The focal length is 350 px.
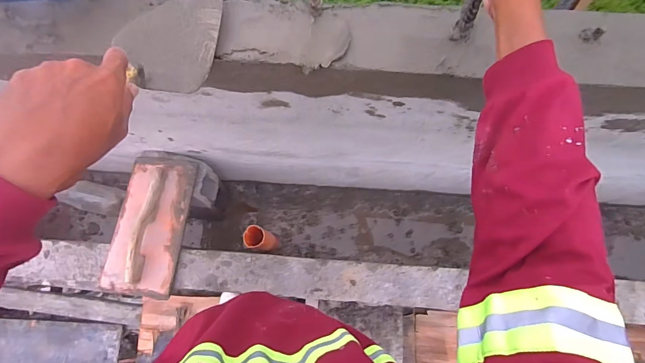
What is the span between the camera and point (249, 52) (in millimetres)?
484

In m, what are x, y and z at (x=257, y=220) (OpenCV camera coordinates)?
(-0.209, 0.126, 1.129)

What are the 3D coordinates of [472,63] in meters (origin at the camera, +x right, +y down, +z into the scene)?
(0.203, -0.160, 0.473)

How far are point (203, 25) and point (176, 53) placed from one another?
0.053 meters

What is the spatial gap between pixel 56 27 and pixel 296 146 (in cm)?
46.9

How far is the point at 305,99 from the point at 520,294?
41.4cm

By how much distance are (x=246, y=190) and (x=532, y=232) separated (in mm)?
957

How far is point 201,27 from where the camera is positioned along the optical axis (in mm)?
460

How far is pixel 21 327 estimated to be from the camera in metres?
1.419

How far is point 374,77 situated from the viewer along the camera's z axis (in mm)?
497

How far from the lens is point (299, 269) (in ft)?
2.729

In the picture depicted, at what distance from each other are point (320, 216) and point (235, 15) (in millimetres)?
743

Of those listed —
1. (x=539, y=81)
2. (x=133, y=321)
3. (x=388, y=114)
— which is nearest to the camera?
(x=539, y=81)

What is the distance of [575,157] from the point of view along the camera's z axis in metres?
0.307

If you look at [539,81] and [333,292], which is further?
[333,292]

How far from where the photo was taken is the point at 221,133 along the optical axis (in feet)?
2.470

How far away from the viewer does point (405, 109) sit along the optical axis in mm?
579

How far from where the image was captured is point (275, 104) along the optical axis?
1.970 feet

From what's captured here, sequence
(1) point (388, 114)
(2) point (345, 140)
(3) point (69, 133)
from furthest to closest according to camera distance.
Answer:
(2) point (345, 140) → (1) point (388, 114) → (3) point (69, 133)

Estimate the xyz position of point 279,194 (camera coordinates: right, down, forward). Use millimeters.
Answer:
(-140, 43, 1145)

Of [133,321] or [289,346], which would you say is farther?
[133,321]

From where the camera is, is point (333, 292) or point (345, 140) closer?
point (345, 140)

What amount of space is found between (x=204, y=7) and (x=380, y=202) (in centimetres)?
82.4
